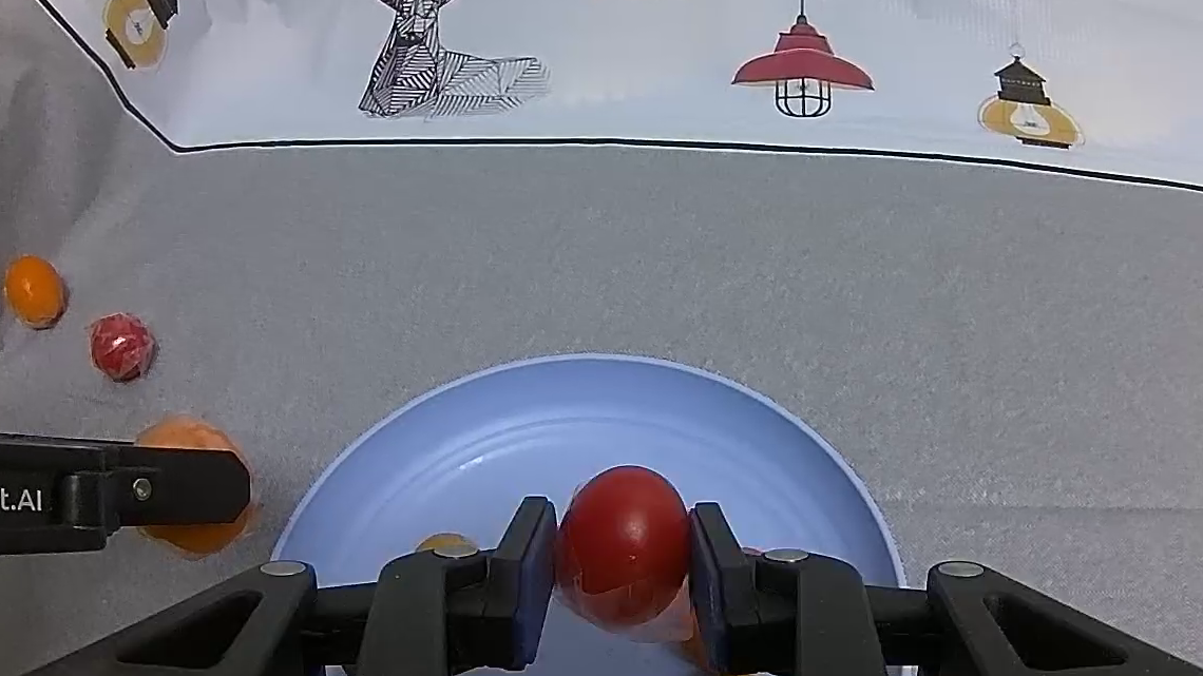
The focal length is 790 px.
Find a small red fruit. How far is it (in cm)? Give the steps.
Position in the image: (621, 548)
Endpoints: (622, 466), (622, 628)
Size in pixels = 628 - 466 = 162 px
Physical size ≈ 2.9 cm
Distance = focal length · physical size / size in pixels = 790 · 2.9 / 162 = 14.1 cm
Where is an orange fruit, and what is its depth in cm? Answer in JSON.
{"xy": [35, 291], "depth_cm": 35.1}
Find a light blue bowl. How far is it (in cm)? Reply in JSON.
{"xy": [451, 463], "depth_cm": 27.8}
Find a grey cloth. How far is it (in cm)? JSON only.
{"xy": [1196, 416], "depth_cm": 26.8}
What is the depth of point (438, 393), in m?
0.276
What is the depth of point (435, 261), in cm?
37.1
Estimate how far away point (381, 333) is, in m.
0.340
